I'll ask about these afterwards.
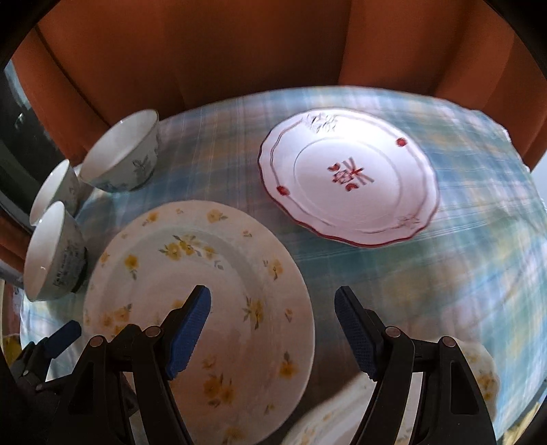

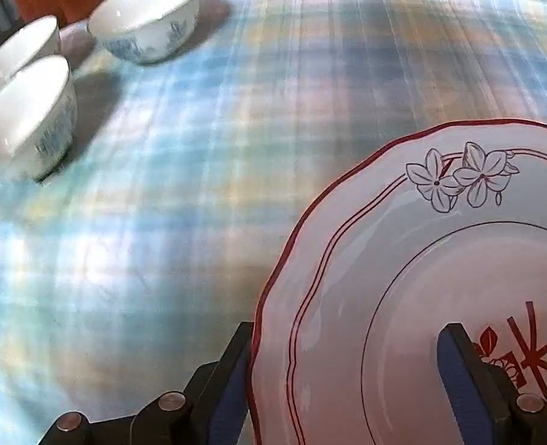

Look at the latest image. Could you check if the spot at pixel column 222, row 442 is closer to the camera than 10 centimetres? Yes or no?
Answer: Yes
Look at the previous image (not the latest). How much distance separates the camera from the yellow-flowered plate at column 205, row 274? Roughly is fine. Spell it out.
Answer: Sixteen centimetres
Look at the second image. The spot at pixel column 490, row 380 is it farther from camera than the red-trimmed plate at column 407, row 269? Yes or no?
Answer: No
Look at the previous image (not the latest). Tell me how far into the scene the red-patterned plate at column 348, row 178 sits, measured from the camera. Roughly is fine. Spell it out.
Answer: Nineteen centimetres
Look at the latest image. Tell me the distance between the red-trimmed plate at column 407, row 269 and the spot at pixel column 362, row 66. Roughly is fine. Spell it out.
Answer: Twenty-five centimetres
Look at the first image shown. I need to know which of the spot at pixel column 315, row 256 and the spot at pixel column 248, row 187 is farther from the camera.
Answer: The spot at pixel column 248, row 187
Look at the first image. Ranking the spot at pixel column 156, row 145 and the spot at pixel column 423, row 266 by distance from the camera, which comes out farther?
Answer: The spot at pixel column 156, row 145
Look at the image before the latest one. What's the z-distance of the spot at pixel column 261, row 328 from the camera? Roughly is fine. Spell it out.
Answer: Thirteen centimetres
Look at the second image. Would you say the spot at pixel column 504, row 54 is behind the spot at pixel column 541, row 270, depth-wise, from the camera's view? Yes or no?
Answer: Yes
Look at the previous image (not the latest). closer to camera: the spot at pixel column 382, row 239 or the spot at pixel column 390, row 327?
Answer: The spot at pixel column 390, row 327
